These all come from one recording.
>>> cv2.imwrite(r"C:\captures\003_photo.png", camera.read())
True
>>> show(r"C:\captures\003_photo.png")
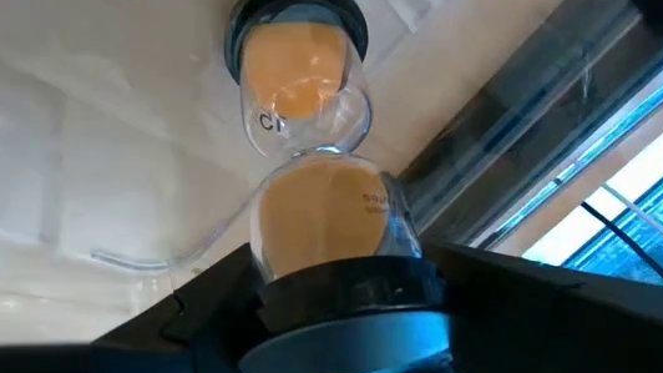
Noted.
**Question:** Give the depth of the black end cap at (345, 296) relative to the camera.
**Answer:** Roughly 6.7 cm.

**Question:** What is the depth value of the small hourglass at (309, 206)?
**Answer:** Maybe 8.1 cm.

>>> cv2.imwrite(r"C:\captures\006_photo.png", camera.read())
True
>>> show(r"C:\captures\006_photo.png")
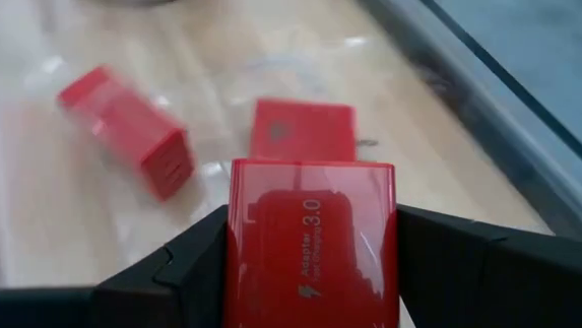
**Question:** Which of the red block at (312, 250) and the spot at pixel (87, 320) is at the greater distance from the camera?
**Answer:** The red block at (312, 250), I'd say.

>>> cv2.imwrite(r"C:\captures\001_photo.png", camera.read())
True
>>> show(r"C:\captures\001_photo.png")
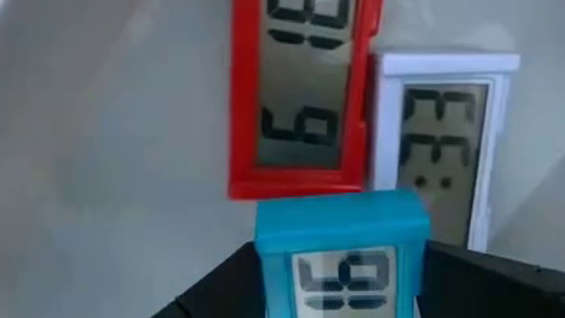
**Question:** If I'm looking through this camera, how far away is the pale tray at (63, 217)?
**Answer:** Roughly 13.2 cm from the viewpoint.

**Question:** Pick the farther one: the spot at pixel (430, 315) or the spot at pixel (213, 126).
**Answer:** The spot at pixel (213, 126), I'd say.

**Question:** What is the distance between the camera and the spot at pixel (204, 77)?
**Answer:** 12.4 cm from the camera.

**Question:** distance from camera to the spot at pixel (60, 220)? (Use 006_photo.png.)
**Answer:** The spot at pixel (60, 220) sits about 16.9 cm away.

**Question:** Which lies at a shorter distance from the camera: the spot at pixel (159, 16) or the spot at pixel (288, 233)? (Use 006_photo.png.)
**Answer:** The spot at pixel (288, 233), I think.

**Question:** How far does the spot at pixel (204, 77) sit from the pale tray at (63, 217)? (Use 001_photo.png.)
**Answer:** approx 5.7 cm

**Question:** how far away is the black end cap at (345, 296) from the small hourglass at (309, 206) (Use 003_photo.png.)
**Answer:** Around 2.2 cm, point to point.

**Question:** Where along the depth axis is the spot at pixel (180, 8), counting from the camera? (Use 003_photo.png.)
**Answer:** Roughly 12.3 cm.

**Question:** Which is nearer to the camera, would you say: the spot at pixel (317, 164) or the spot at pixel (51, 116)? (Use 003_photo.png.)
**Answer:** The spot at pixel (317, 164) is closer.

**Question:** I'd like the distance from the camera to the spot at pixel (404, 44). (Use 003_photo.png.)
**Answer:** The camera is 16.7 cm from the spot at pixel (404, 44).

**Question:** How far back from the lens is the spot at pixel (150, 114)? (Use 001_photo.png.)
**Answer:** The spot at pixel (150, 114) sits about 12.6 cm away.

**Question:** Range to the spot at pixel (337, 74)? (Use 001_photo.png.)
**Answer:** Approximately 11.1 cm.

